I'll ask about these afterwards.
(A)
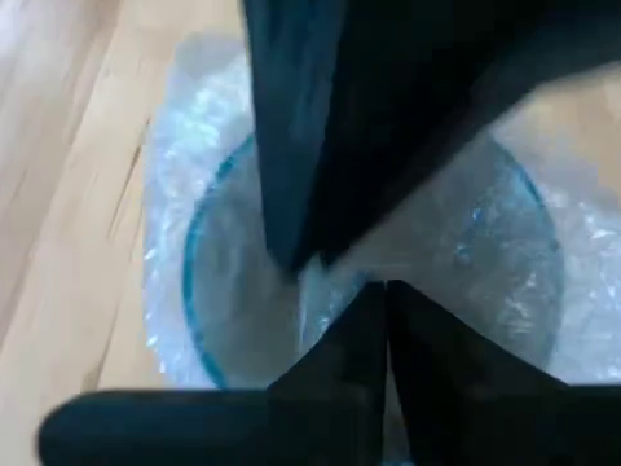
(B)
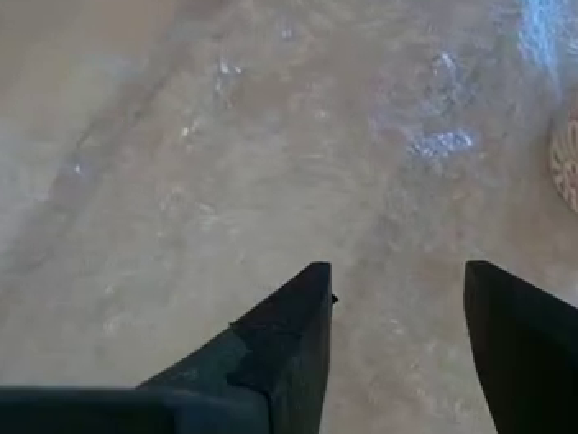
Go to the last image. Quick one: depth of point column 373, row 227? Estimated at 19.4 centimetres.
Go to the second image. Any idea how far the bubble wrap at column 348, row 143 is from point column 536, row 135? My estimate is 7.8 centimetres.
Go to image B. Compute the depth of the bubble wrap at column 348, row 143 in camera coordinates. Approximately 20.3 centimetres.
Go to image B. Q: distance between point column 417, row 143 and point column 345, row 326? Looks like 7.6 centimetres.
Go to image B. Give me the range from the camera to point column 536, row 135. About 20.7 centimetres from the camera.
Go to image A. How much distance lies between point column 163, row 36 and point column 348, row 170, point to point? Looks like 20.6 centimetres.
